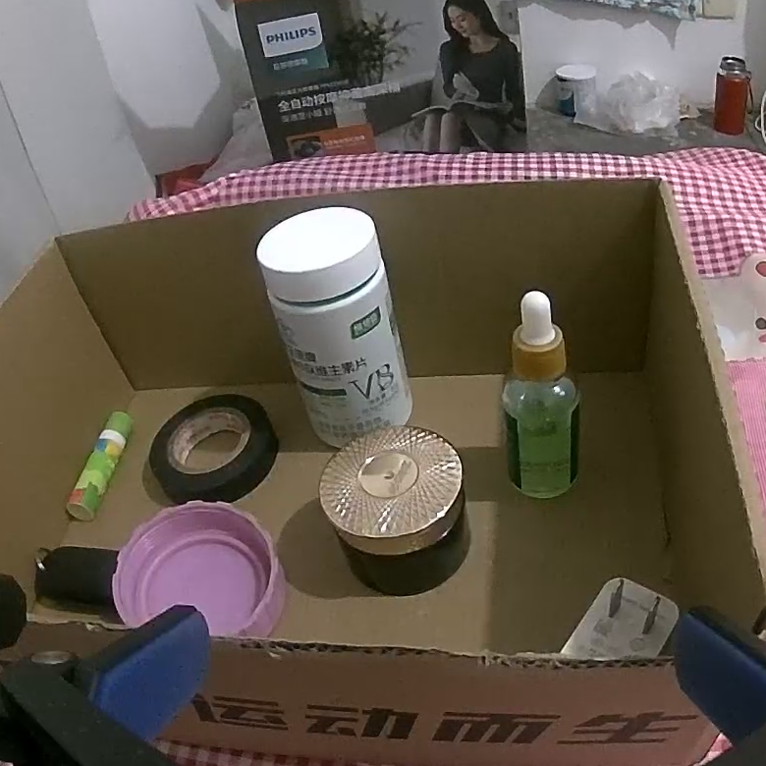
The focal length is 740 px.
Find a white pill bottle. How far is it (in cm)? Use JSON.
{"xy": [337, 324], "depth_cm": 31.0}
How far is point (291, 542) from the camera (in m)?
0.337
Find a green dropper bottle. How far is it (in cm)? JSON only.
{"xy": [540, 422], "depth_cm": 29.6}
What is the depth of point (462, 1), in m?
0.974
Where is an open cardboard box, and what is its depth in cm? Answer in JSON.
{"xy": [430, 717], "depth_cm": 19.8}
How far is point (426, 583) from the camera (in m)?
0.307
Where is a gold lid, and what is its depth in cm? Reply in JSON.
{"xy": [396, 506], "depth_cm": 29.0}
